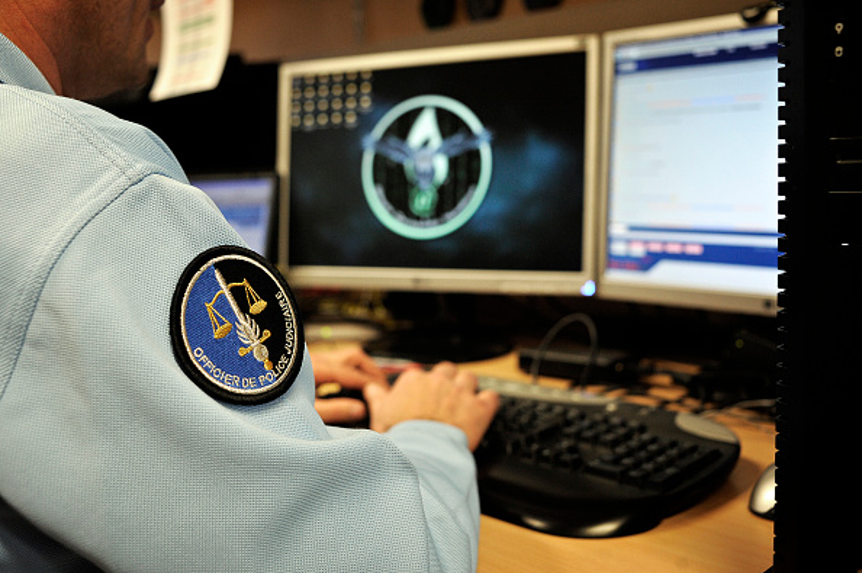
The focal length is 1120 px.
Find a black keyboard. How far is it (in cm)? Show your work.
Pixel: (595, 462)
Opposite edges: (476, 459), (732, 467)
Size in the image = sqrt((732 - 476)**2 + (467 - 459)**2) = 256 px
True size ~ 23.7 cm
Depth = focal length * true size / size in the image = 1120 * 23.7 / 256 = 103.7 cm
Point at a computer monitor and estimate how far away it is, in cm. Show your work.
Pixel: (441, 168)
Opposite edges: (285, 180), (595, 157)
Size in the image = sqrt((595 - 285)**2 + (180 - 157)**2) = 311 px
True size ~ 43.2 cm
Depth = focal length * true size / size in the image = 1120 * 43.2 / 311 = 155.6 cm
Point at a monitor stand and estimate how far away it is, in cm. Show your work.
Pixel: (437, 334)
Opposite edges: (367, 341), (511, 343)
Size in the image = sqrt((511 - 367)**2 + (343 - 341)**2) = 144 px
True size ~ 20.6 cm
Depth = focal length * true size / size in the image = 1120 * 20.6 / 144 = 160.2 cm
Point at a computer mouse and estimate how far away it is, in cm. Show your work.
Pixel: (764, 495)
Opposite edges: (761, 517), (769, 464)
Size in the image = sqrt((769 - 761)**2 + (517 - 464)**2) = 54 px
True size ~ 4.7 cm
Depth = focal length * true size / size in the image = 1120 * 4.7 / 54 = 97.5 cm
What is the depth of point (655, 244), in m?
1.39
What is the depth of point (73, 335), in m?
0.78
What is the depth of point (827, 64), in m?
0.83
